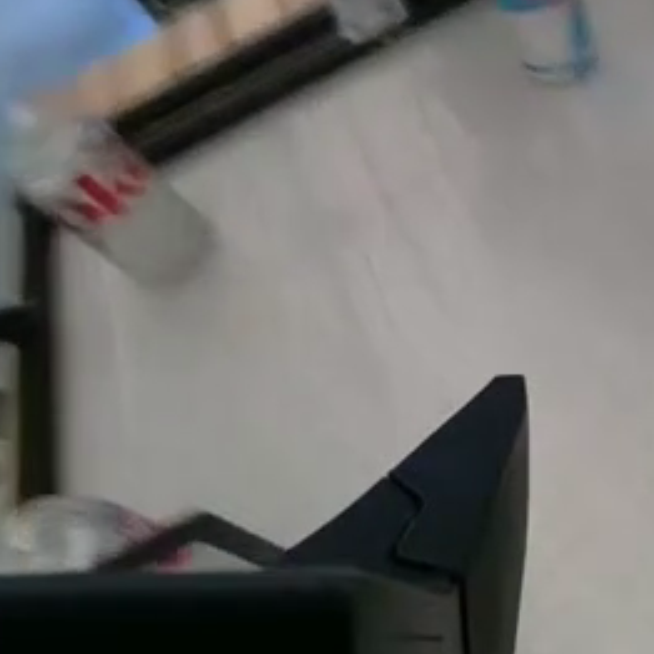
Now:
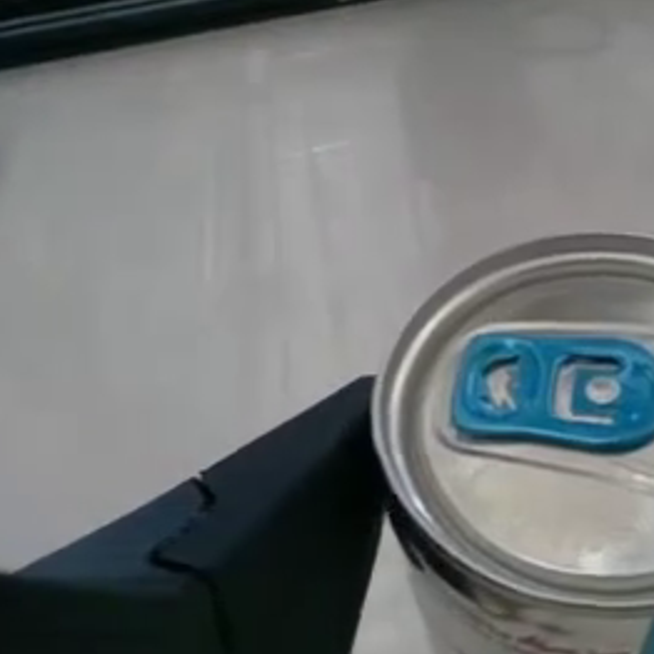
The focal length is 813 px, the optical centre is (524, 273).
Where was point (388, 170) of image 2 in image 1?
[459, 173]
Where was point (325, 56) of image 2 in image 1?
[388, 93]
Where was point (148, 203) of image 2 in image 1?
[319, 232]
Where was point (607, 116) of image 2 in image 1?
[588, 97]
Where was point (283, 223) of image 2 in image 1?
[407, 225]
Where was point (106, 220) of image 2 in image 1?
[299, 250]
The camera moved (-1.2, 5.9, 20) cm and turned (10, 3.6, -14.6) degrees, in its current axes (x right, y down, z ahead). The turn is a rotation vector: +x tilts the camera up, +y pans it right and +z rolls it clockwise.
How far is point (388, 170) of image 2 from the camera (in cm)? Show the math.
Match in image 1: (459, 173)
Lens distortion: small
Without the rotation = (459, 173) rotated by (-10, -3.6, 14.6) degrees = (418, 294)
Parallax in y = 294 - 170 = 124 px
Pixels from centre = 294 - 273 = 21 px
Depth = (focal length * move down - pixels from centre * move ahead) / parallax = (813 * 5.9 - 21 * 20) / 124 = (4796.7 - 420) / 124 = 4376.7 / 124 = 35.3 cm
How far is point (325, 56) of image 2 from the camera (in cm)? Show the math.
Match in image 1: (388, 93)
Lens distortion: small
Without the rotation = (388, 93) rotated by (-10, -3.6, 14.6) degrees = (371, 201)
Parallax in y = 201 - 56 = 145 px
Pixels from centre = 201 - 273 = -72 px
Depth = (focal length * move down - pixels from centre * move ahead) / parallax = (813 * 5.9 - (-72) * 20) / 145 = (4796.7 - (-1440)) / 145 = 6236.7 / 145 = 43.0 cm
